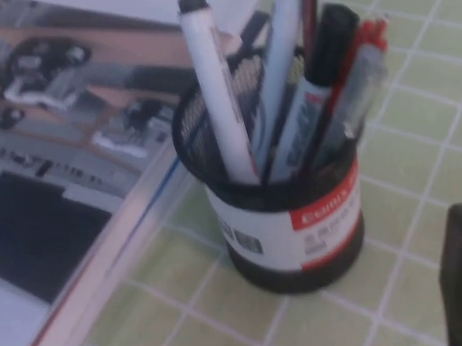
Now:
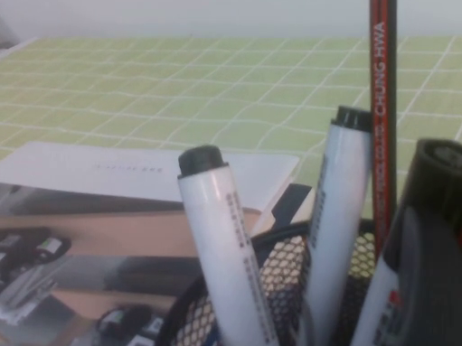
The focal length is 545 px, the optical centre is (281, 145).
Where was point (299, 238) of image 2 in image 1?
[257, 56]
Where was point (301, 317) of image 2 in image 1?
[258, 107]
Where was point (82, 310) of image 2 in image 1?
[112, 101]
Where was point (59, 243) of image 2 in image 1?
[81, 51]
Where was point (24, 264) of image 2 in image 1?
[59, 66]
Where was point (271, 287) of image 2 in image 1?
[239, 88]
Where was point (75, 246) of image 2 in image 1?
[95, 54]
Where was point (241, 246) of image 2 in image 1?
[221, 62]
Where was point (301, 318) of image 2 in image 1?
[258, 108]
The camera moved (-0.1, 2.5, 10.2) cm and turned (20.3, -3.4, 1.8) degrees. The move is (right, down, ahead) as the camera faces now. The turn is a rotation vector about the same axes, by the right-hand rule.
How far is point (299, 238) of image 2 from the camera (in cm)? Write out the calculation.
In image 1: (257, 56)
Lens distortion: small
Corrected for the turn = (257, 56) rotated by (-20.3, 3.4, -1.8) degrees = (290, 251)
Disparity in y = 251 − 238 = 13 px
Pixels from centre = 251 − 145 = 106 px
Depth = (focal length × move down − pixels from centre × move ahead) / disparity = (545 × 2.5 − 106 × 10.2) / 13 = (1362.5 − 1081.2) / 13 = 281.3 / 13 = 21.6 cm
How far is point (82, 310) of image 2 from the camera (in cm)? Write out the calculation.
In image 1: (112, 101)
Lens distortion: small
Corrected for the turn = (112, 101) rotated by (-20.3, 3.4, -1.8) degrees = (143, 302)
Disparity in x = 143 − 82 = 61 px
Pixels from centre = 143 − 281 = -138 px
Depth = (focal length × move right − pixels from centre × move ahead) / disparity = (545 × (-0.1) − (-138) × 10.2) / 61 = (-54.5 − (-1407.6)) / 61 = 1353.1 / 61 = 22.2 cm
